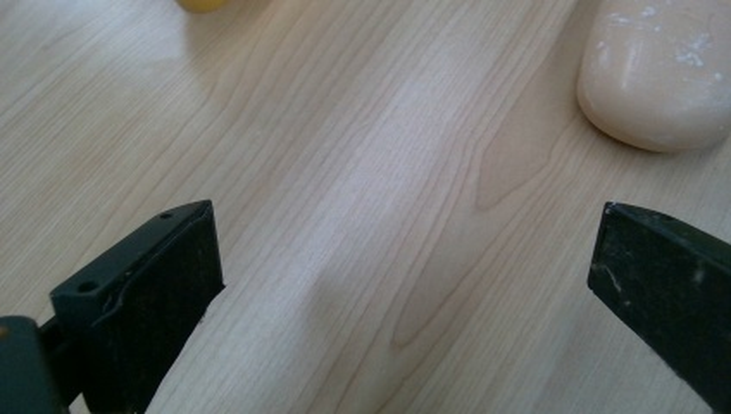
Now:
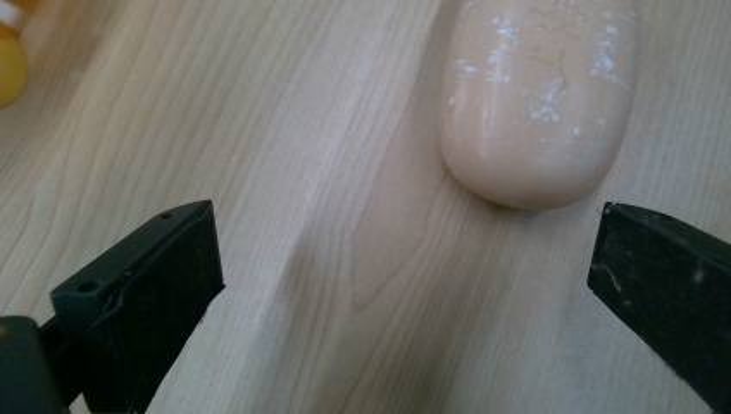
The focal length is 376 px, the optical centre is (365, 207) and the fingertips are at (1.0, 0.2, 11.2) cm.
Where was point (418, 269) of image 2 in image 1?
[538, 187]
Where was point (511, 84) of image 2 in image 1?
[661, 33]
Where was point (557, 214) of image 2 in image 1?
[680, 159]
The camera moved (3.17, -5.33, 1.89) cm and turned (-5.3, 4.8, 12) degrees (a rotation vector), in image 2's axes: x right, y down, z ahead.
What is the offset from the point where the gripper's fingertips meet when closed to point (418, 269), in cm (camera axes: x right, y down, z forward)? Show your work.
In image 1: (538, 187)
Lens distortion: small
Without the rotation = (538, 187) rotated by (5.3, -4.8, -12) degrees = (492, 122)
Shift in y = 122 - 269 = -147 px
Pixels from centre = 122 - 207 = -85 px
Depth = (focal length * move down - pixels from centre * move ahead) / shift = (376 * (-5.33) - (-85) * 1.89) / (-147) = (-2004.08 - (-160.65)) / (-147) = -1843.43 / (-147) = 12.5 cm
Right of the camera = (x - centre x) * depth / focal length = (418 - 365) * 12.5 / 376 = 1.8 cm
Down from the camera = (y - centre y) * depth / focal length = (269 - 207) * 12.5 / 376 = 2.1 cm
From the fingertips = (right, down, depth) - fingertips = (1.8, 2.1, 12.5) - (1.0, 0.2, 11.2) = (0.8, 1.9, 1.3) cm
Between the fingers? no
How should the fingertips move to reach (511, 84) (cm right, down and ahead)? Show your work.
In image 1: (661, 33)
Lens distortion: small
Without the rotation = (661, 33) rotated by (5.3, -4.8, -12) degrees = (583, -55)
Shift in y = -55 - 84 = -139 px
Pixels from centre = -55 - 207 = -262 px
Depth = (focal length * move down - pixels from centre * move ahead) / shift = (376 * (-5.33) - (-262) * 1.89) / (-139) = (-2004.08 - (-495.18)) / (-139) = -1508.9 / (-139) = 10.9 cm
Right of the camera = (x - centre x) * depth / focal length = (511 - 365) * 10.9 / 376 = 4.2 cm
Down from the camera = (y - centre y) * depth / focal length = (84 - 207) * 10.9 / 376 = -3.6 cm
From the fingertips = (right, down, depth) - fingertips = (4.2, -3.6, 10.9) - (1.0, 0.2, 11.2) = (3.2, -3.8, -0.3) cm
Between the fingers? no
